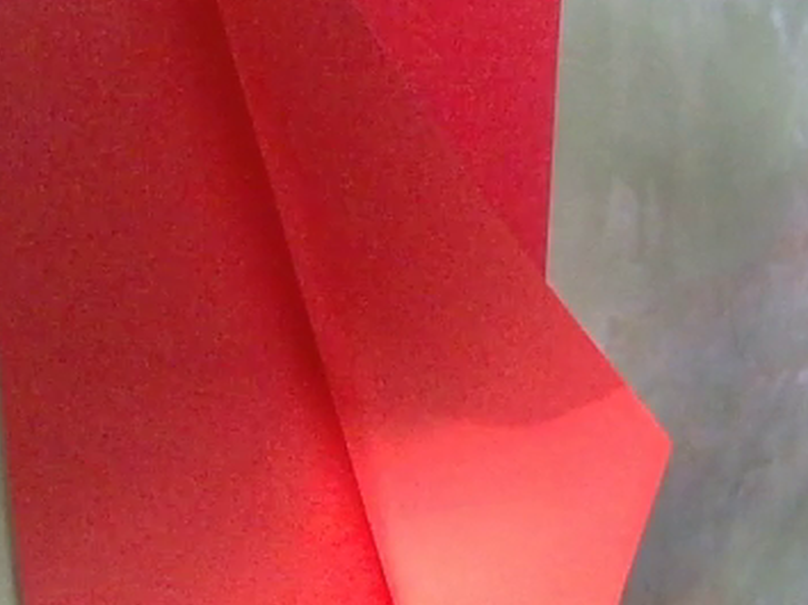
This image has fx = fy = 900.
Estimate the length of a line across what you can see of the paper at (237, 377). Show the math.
True size ≈ 7.2 cm
Edges: (1, 403), (584, 340)
Apparent size = √((584 - 1)² + (403 - 340)²) = 586 px
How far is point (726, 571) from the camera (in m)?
0.26
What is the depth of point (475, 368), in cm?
12.1
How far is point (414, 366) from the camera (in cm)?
12.1
